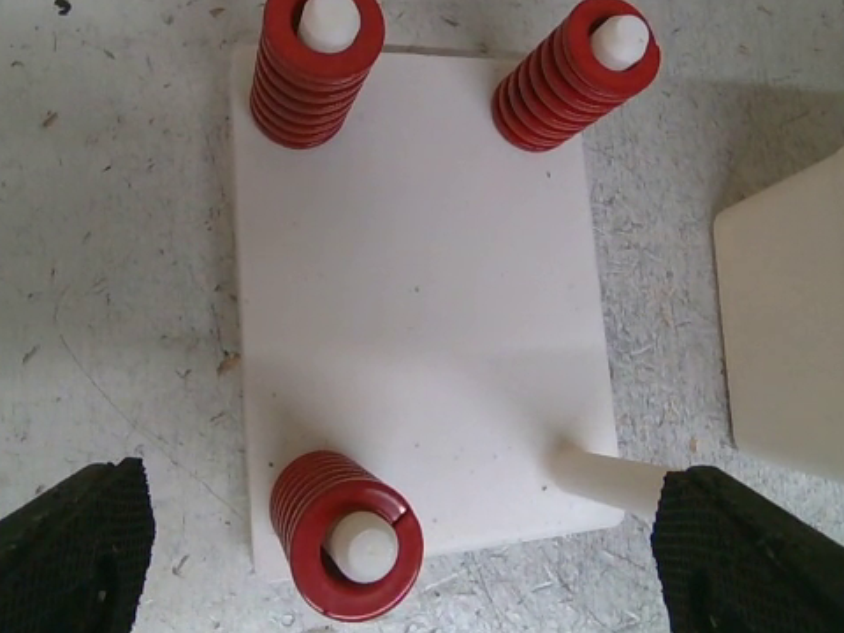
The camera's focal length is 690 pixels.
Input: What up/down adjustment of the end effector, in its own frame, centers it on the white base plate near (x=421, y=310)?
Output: 3cm down.
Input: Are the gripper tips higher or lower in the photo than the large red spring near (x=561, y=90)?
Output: Lower.
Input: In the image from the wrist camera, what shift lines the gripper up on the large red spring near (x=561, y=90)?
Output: 4cm to the right / 3cm up.
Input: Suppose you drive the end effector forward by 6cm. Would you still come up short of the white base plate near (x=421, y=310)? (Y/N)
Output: Y.
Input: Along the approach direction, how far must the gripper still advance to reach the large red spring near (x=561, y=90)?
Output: 13cm.
